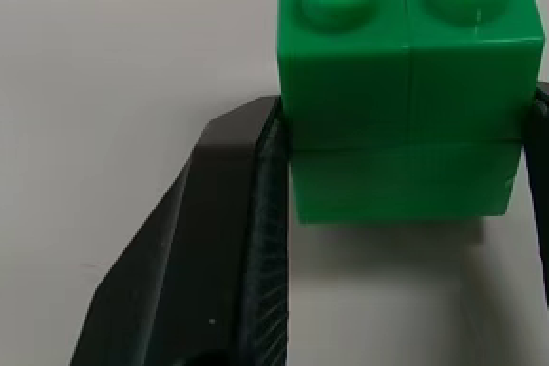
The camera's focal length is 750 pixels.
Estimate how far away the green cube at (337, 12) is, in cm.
9.4
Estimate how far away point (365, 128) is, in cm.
9.7
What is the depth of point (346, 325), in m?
0.098
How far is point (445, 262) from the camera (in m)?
0.102
